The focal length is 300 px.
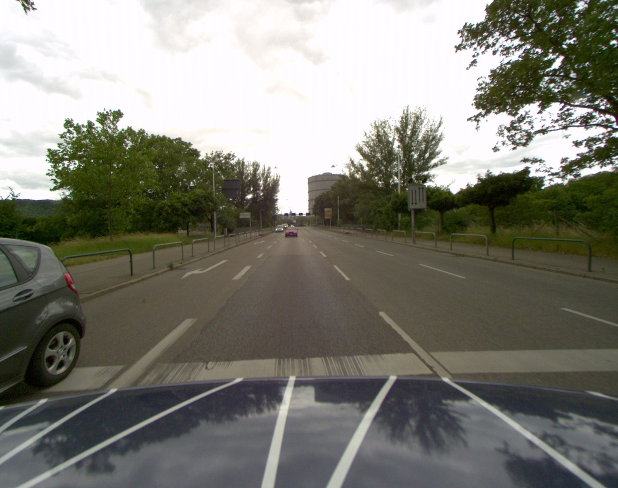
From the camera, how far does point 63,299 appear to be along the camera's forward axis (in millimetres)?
3226

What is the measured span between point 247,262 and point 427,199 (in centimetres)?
1401

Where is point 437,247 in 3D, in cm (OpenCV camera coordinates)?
(852, 19, 2052)

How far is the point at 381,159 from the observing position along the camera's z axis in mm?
47467

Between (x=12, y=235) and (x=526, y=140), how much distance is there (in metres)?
65.7

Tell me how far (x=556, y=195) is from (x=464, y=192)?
80287mm

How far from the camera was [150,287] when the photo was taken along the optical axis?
28.8 feet

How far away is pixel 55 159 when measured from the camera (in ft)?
52.0

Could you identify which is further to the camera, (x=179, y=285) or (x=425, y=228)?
(x=425, y=228)

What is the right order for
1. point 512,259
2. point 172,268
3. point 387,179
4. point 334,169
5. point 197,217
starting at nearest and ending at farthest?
point 172,268
point 512,259
point 197,217
point 334,169
point 387,179

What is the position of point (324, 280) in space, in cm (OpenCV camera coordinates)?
(45, 113, 949)

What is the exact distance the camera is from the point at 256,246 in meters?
23.7

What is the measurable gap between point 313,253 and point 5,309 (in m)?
16.4

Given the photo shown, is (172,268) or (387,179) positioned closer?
(172,268)

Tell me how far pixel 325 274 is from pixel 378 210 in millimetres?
28899

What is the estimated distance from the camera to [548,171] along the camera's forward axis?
14307mm

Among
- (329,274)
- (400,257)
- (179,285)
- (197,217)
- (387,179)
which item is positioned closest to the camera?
(179,285)

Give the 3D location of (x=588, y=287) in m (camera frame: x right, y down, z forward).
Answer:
(7.40, 1.13, 8.44)

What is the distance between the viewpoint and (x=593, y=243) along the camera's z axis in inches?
518

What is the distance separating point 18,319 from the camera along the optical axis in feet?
8.67

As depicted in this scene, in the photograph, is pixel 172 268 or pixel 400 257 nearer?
pixel 172 268

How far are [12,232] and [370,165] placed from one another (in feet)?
187

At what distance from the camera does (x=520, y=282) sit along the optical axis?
9.12m
